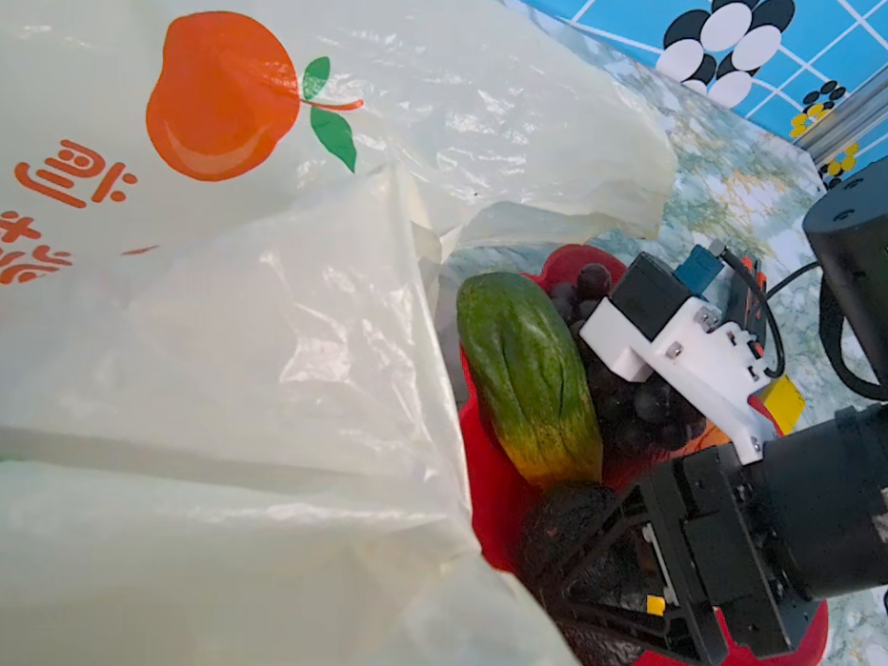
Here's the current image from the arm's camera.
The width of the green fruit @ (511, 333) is 4.8 cm.
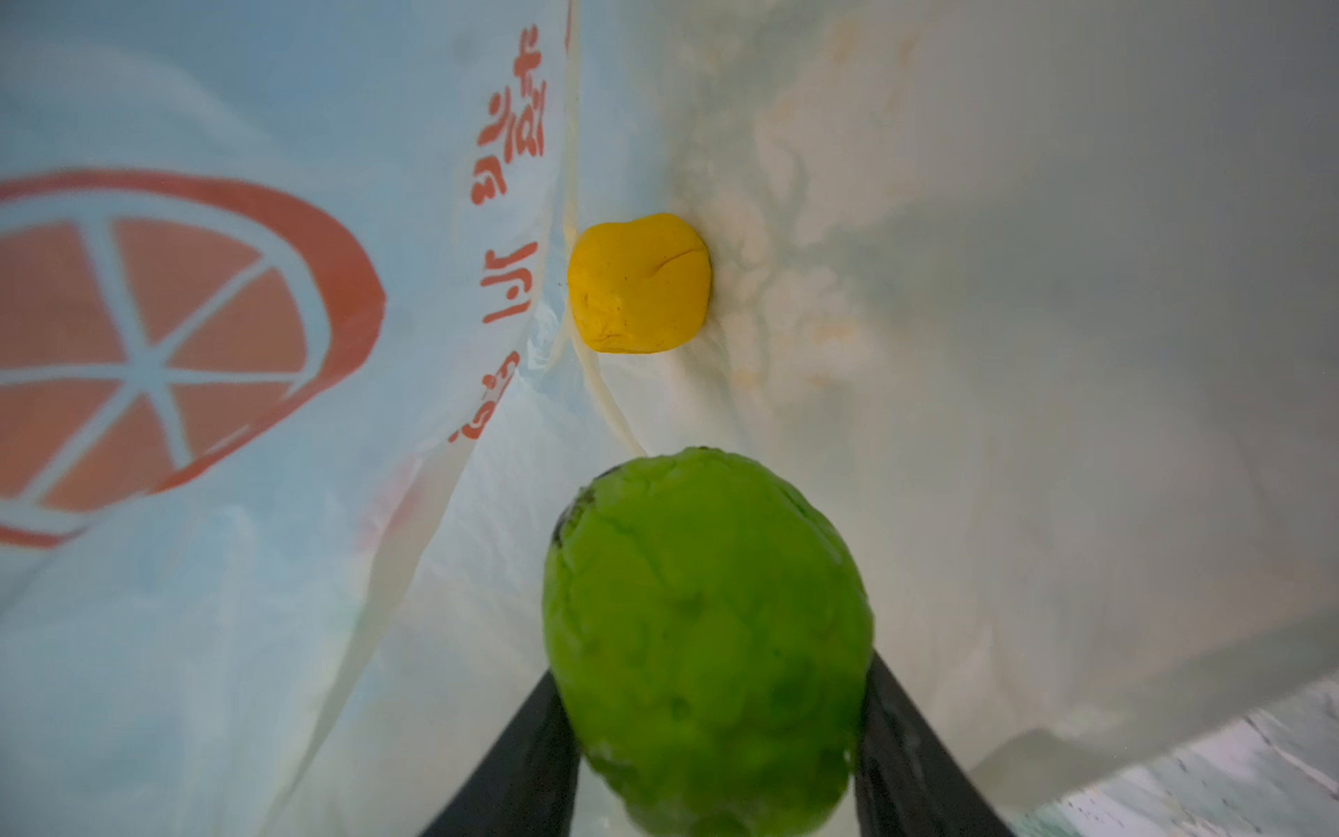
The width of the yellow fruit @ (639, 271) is 7.8 cm.
